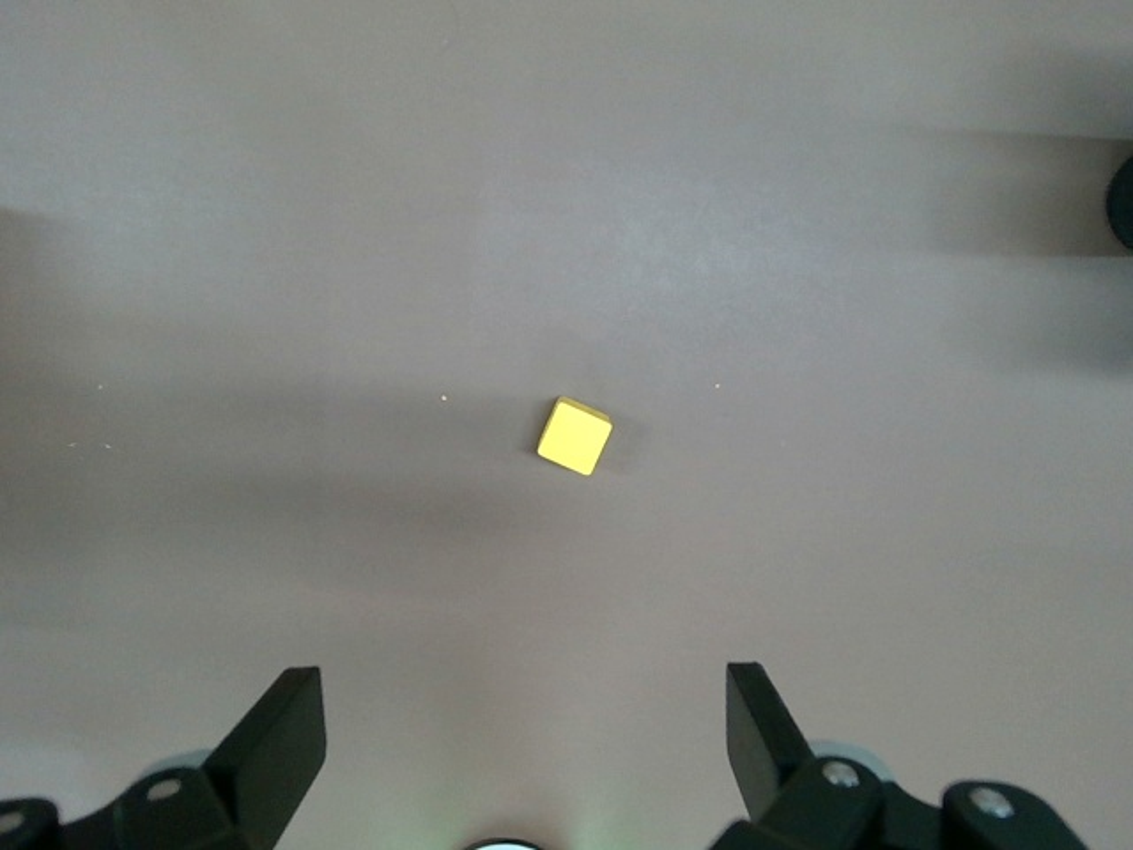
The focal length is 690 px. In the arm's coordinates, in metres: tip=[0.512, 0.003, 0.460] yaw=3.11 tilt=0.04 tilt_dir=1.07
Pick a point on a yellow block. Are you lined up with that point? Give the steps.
Yellow block: pixel (576, 432)
Spot straight below the gripper: (562, 423)
Gap right in the picture ≈ 0.011 m
Gap up in the picture ≈ -0.008 m
Picture right, in the arm's axes = (cos(yaw), sin(yaw)) = (cos(3.11), sin(3.11)) = (-1.000, 0.032)
Picture up, in the arm's axes = (-sin(yaw), cos(yaw)) = (-0.032, -1.000)
Move = gap right · picture right + gap up · picture up = 0.011 · (-1.000, 0.032) + (-0.008) · (-0.032, -1.000) = (-0.011, 0.008) m
Target = tip + move = (0.512, 0.003) + (-0.011, 0.008) = (0.501, 0.011) m
Length of the move = √((-0.011)² + 0.008²) = 0.014 m
Lined up (within 0.02 m)? 0.014 < 0.02, so yes
